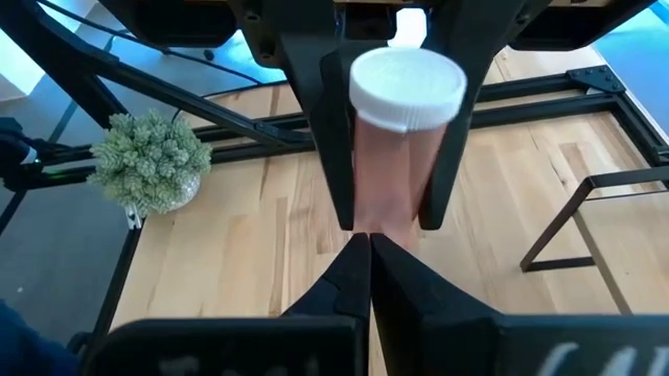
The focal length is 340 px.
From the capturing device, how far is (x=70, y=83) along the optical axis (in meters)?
0.416

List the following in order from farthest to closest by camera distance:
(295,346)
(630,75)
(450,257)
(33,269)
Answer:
(630,75) > (33,269) > (450,257) > (295,346)

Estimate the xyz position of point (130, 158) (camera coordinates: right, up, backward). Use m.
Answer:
(-0.259, 0.037, -0.412)

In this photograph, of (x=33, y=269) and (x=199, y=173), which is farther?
(x=33, y=269)

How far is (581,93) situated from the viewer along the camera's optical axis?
511 millimetres

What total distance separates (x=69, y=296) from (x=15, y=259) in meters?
0.421

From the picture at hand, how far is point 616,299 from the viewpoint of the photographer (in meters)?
0.236

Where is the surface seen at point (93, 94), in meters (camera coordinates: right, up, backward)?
(-0.322, 0.122, -0.434)

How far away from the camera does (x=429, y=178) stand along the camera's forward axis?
104mm

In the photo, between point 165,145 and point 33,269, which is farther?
point 33,269

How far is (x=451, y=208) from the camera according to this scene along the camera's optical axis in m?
0.449

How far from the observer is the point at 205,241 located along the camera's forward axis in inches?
18.75

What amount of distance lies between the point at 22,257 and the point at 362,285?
212.0 cm

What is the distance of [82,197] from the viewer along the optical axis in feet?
5.617

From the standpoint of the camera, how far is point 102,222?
1.598 m

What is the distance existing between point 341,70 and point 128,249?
508 mm

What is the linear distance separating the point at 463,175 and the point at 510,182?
0.061 m

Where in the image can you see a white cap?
[407, 86]
